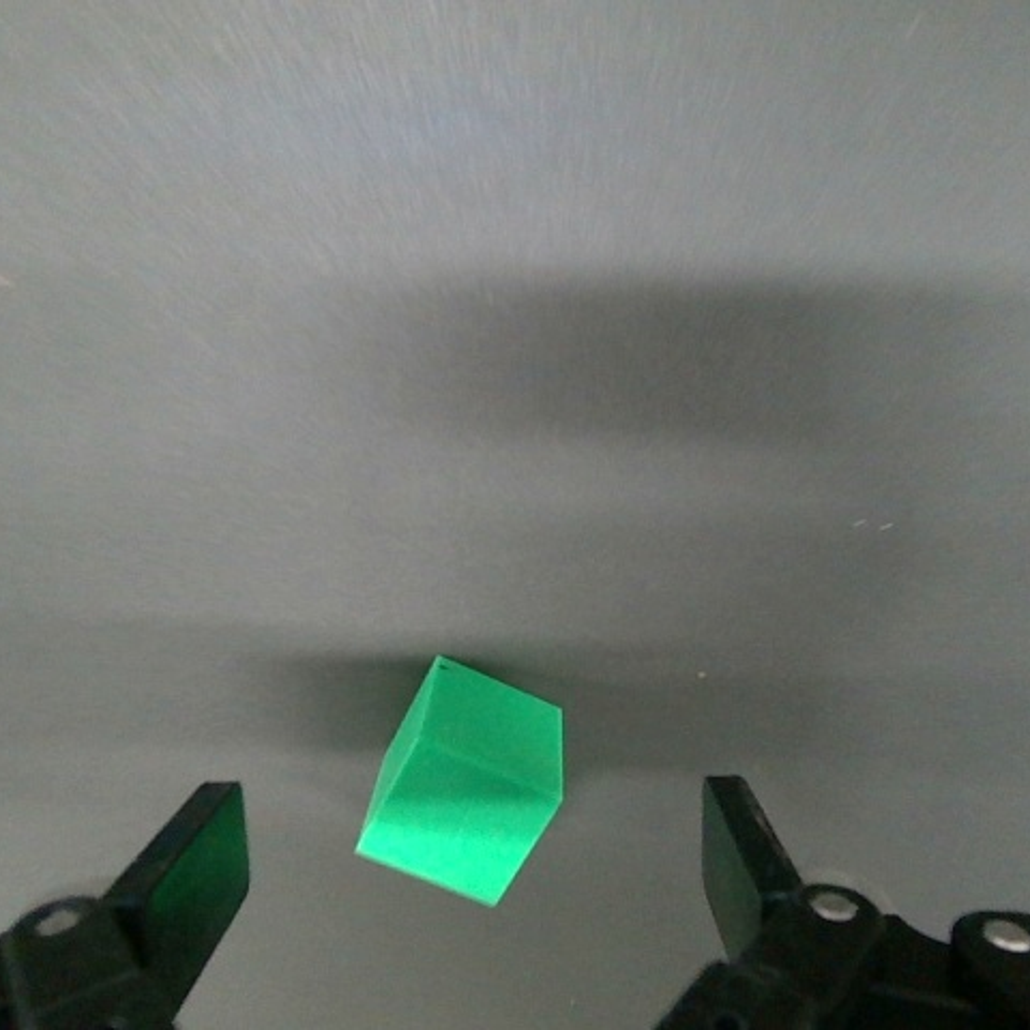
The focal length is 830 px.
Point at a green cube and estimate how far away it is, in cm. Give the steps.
Pixel: (468, 784)
Edges: (429, 880), (512, 689)
Span in pixels = √((512 - 429)² + (880 - 689)²) = 208 px
Actual span ≈ 4.6 cm
Distance from the camera = focal length · actual span / span in pixels = 830 · 4.6 / 208 = 18.4 cm
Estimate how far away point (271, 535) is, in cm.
19.1
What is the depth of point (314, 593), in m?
0.196
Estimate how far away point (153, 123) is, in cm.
16.1
